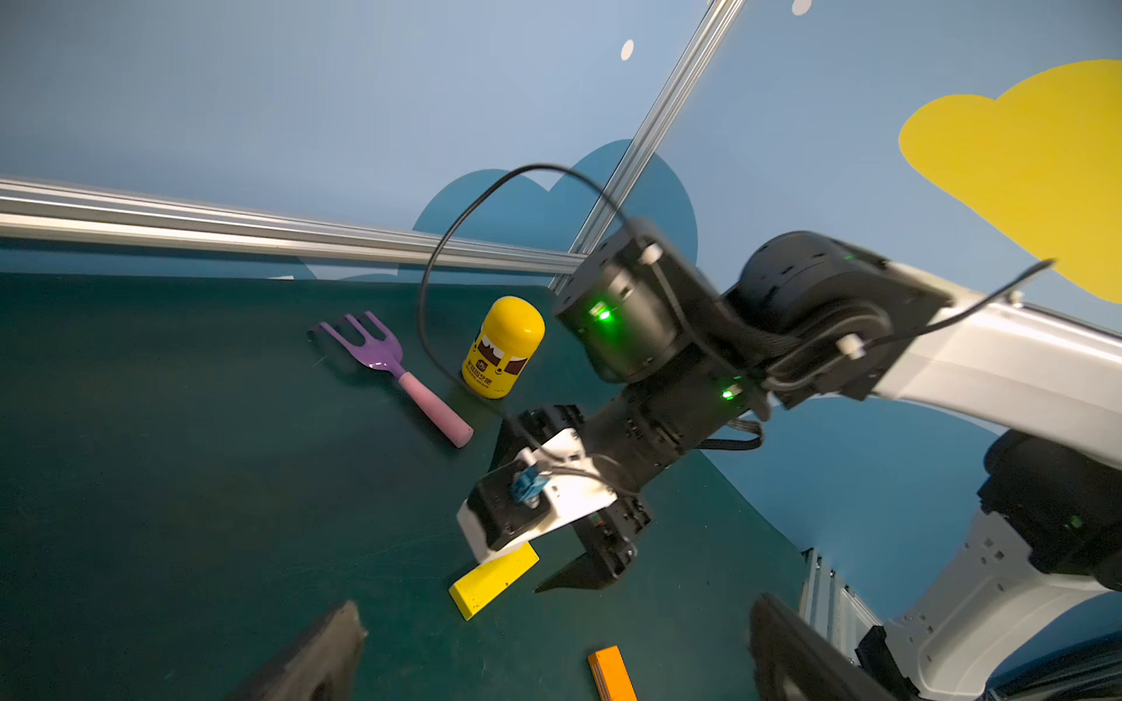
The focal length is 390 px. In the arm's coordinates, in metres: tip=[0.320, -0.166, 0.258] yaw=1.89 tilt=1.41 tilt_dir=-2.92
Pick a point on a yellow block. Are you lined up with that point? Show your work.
Yellow block: pixel (485, 582)
Spot straight below the gripper: below the picture
Error right in the picture: about 0.066 m
Error up in the picture: about 0.120 m
Picture right, in the arm's axes = (cos(yaw), sin(yaw)) = (cos(1.89), sin(1.89)) = (-0.314, 0.949)
Picture up, in the arm's axes = (-sin(yaw), cos(yaw)) = (-0.949, -0.314)
Move = error right * picture right + error up * picture up = 0.066 * (-0.314, 0.949) + 0.120 * (-0.949, -0.314) = (-0.135, 0.025) m
Target = tip + move = (0.320, -0.166) + (-0.135, 0.025) = (0.185, -0.141) m
Length of the move = sqrt((-0.135)^2 + 0.025^2) = 0.137 m
Lined up (within 0.02 m)? 0.137 >= 0.02, so no
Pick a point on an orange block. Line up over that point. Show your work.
Orange block: pixel (605, 675)
Spot straight below the gripper: below the picture
Error right in the picture: about 0.185 m
Error up in the picture: about 0.077 m
Picture right, in the arm's axes = (cos(yaw), sin(yaw)) = (cos(1.89), sin(1.89)) = (-0.314, 0.949)
Picture up, in the arm's axes = (-sin(yaw), cos(yaw)) = (-0.949, -0.314)
Move = error right * picture right + error up * picture up = 0.185 * (-0.314, 0.949) + 0.077 * (-0.949, -0.314) = (-0.131, 0.151) m
Target = tip + move = (0.320, -0.166) + (-0.131, 0.151) = (0.189, -0.015) m
Length of the move = sqrt((-0.131)^2 + 0.151^2) = 0.200 m
Already lined up (within 0.02 m)? 0.200 >= 0.02, so no
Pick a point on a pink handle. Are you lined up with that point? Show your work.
Pink handle: pixel (453, 427)
Spot straight below the gripper: below the picture
Error right in the picture: about 0.004 m
Error up in the picture: about 0.256 m
Picture right, in the arm's axes = (cos(yaw), sin(yaw)) = (cos(1.89), sin(1.89)) = (-0.314, 0.949)
Picture up, in the arm's axes = (-sin(yaw), cos(yaw)) = (-0.949, -0.314)
Move = error right * picture right + error up * picture up = 0.004 * (-0.314, 0.949) + 0.256 * (-0.949, -0.314) = (-0.244, -0.077) m
Target = tip + move = (0.320, -0.166) + (-0.244, -0.077) = (0.076, -0.243) m
Length of the move = sqrt((-0.244)^2 + (-0.077)^2) = 0.256 m
Lined up (within 0.02 m)? 0.256 >= 0.02, so no
